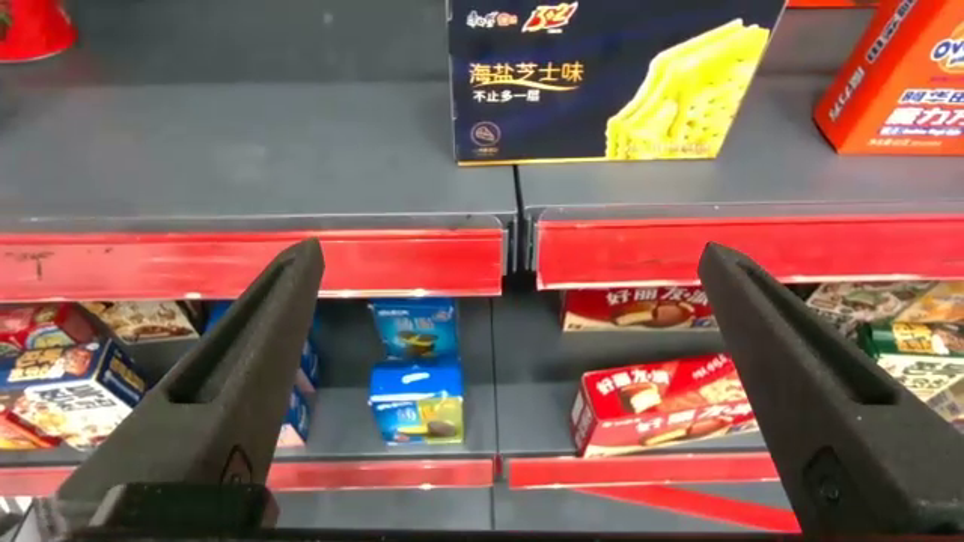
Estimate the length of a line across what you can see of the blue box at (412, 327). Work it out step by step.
Real span ≈ 9.7 cm
Edge pixels: (379, 329), (457, 326)
Apparent span = √((457 − 379)² + (329 − 326)²) = 78 px
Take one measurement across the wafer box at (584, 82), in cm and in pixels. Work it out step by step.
Real span ≈ 15.5 cm
Edge pixels: (451, 82), (749, 82)
Apparent span = 749 − 451 = 298 px
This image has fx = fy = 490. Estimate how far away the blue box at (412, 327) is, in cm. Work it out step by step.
Depth = focal length × real span / apparent span = 490 × 9.7 / 78 = 60.9 cm
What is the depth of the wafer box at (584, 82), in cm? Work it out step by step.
Depth = focal length × real span / apparent span = 490 × 15.5 / 298 = 25.5 cm
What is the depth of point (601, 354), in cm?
66.9
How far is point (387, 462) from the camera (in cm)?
58.6
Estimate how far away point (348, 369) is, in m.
0.656
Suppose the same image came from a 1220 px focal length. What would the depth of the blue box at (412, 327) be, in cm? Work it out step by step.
Depth = focal length × real span / apparent span = 1220 × 9.7 / 78 = 151.7 cm
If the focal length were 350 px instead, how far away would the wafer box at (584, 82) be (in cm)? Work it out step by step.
Depth = focal length × real span / apparent span = 350 × 15.5 / 298 = 18.2 cm
